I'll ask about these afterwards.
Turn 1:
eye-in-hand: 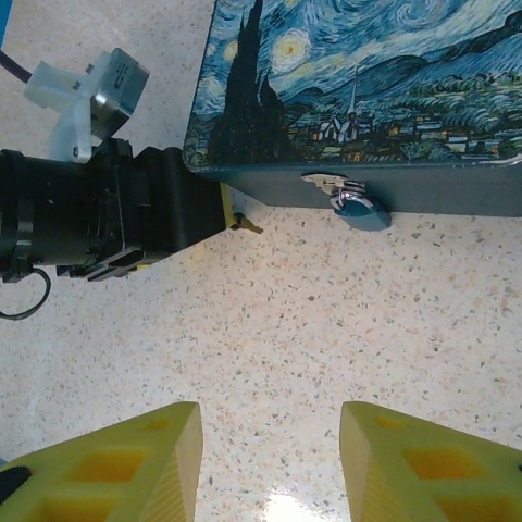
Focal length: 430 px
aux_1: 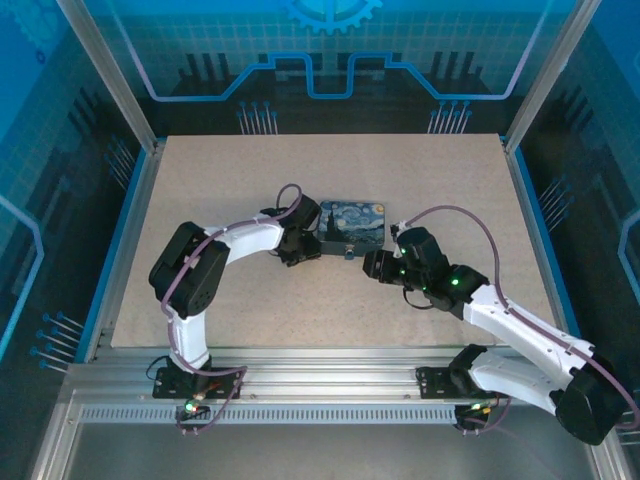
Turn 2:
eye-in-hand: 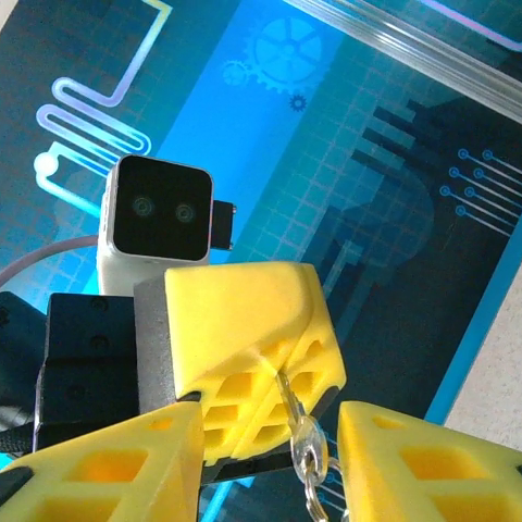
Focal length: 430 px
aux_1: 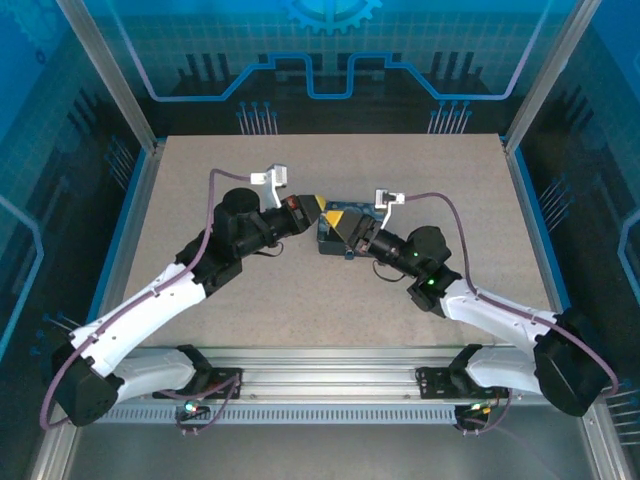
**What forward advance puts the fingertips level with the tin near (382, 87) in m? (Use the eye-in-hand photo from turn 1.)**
0.121 m.

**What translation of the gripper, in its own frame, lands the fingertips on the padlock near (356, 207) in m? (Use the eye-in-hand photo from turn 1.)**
0.046 m to the right / 0.002 m up / 0.142 m forward.

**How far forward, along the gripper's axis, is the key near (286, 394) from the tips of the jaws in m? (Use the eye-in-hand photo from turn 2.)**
0.011 m.

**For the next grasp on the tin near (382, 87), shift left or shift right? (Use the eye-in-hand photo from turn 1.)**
Right.

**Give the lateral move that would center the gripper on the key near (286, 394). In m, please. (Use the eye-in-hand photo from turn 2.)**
0.004 m to the right.

